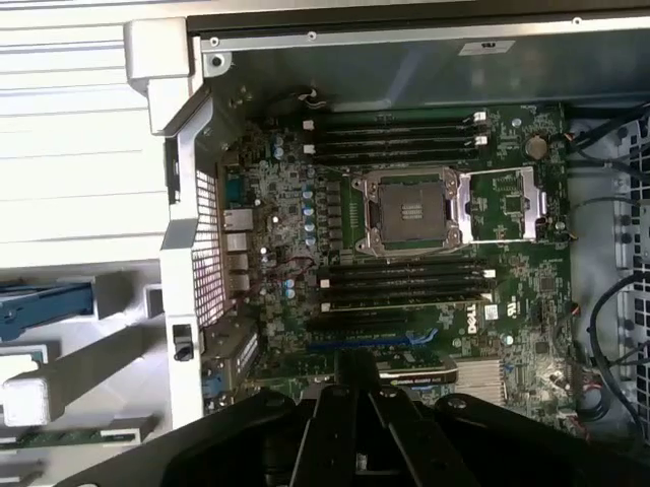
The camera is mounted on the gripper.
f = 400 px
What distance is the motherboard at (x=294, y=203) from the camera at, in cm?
Around 35.4cm.
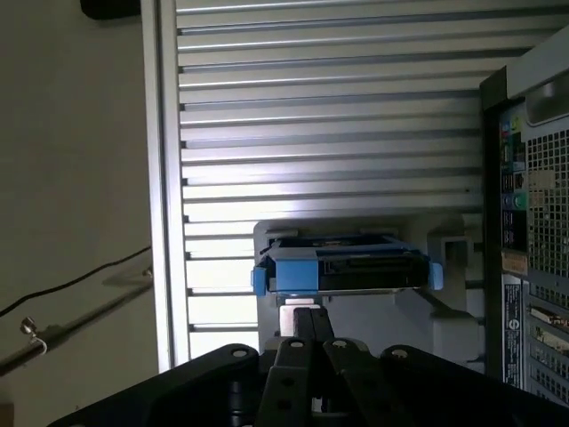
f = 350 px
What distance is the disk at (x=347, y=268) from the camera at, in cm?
Around 21.9cm.
